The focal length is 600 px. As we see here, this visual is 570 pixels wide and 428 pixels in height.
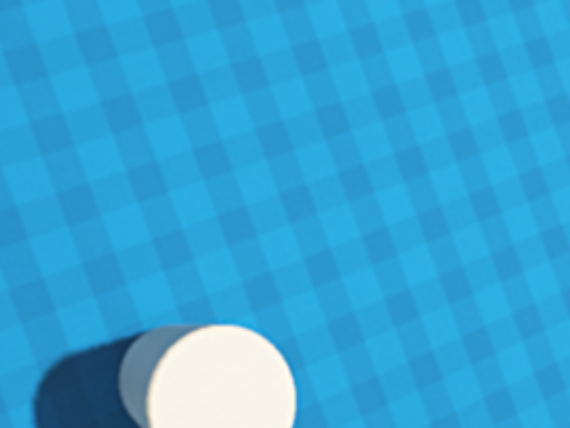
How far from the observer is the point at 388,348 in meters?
0.239

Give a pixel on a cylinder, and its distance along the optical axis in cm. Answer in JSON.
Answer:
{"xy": [208, 397], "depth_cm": 14.5}

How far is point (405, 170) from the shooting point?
0.255m

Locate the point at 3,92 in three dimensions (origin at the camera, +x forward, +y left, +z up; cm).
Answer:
(20.1, 9.7, 4.2)

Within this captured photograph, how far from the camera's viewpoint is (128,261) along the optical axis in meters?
0.207

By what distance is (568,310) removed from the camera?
273 mm

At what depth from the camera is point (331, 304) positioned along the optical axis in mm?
233

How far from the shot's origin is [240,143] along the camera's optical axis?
0.757 feet

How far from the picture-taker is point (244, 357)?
0.493ft

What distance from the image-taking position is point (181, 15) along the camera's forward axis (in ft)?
0.757
